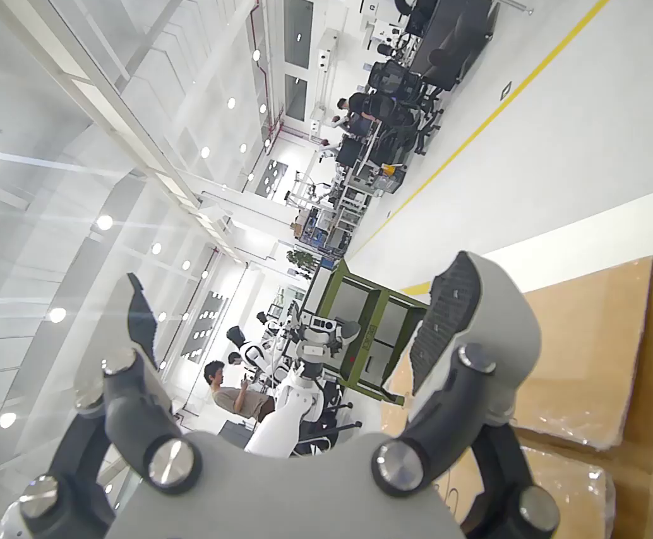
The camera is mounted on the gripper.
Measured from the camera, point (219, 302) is 672.3 centimetres away.
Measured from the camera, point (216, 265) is 696.6 centimetres away.
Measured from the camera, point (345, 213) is 623.8 centimetres away.
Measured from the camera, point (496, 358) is 7.9 centimetres away.
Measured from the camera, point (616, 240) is 37.6 centimetres away.
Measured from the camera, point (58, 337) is 391.4 centimetres away.
